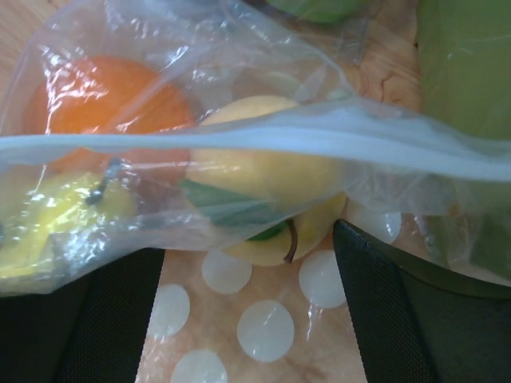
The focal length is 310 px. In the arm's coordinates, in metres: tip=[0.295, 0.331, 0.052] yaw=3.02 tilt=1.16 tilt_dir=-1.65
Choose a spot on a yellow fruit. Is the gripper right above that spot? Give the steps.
Yellow fruit: at (255, 175)
Going straight down, the gripper lands at: (249, 232)
Error right in the image ≈ 0.006 m
Error up in the image ≈ 0.018 m
Image right, in the arm's axes = (cos(yaw), sin(yaw)) = (cos(3.02), sin(3.02)) = (-0.993, 0.121)
Image up, in the arm's axes = (-sin(yaw), cos(yaw)) = (-0.121, -0.993)
Move = error right × image right + error up × image up = 0.006 × (-0.993, 0.121) + 0.018 × (-0.121, -0.993) = (-0.008, -0.017) m
New position = tip + move = (0.295, 0.331) + (-0.008, -0.017) = (0.287, 0.314) m
Distance to move = √((-0.008)² + (-0.017)²) = 0.019 m
Lined up (within 0.02 m)? 0.019 < 0.02, so yes
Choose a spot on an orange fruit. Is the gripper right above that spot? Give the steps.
Orange fruit: at (104, 104)
Going straight down, the gripper lands at: (249, 232)
Error right in the image ≈ -0.072 m
Error up in the image ≈ 0.065 m
Image right, in the arm's axes = (cos(yaw), sin(yaw)) = (cos(3.02), sin(3.02)) = (-0.993, 0.121)
Image up, in the arm's axes = (-sin(yaw), cos(yaw)) = (-0.121, -0.993)
Move = error right × image right + error up × image up = -0.072 × (-0.993, 0.121) + 0.065 × (-0.121, -0.993) = (0.064, -0.073) m
New position = tip + move = (0.295, 0.331) + (0.064, -0.073) = (0.359, 0.258) m
Distance to move = √(0.064² + (-0.073)²) = 0.097 m
Lined up (within 0.02 m)? 0.097 ≥ 0.02, so no
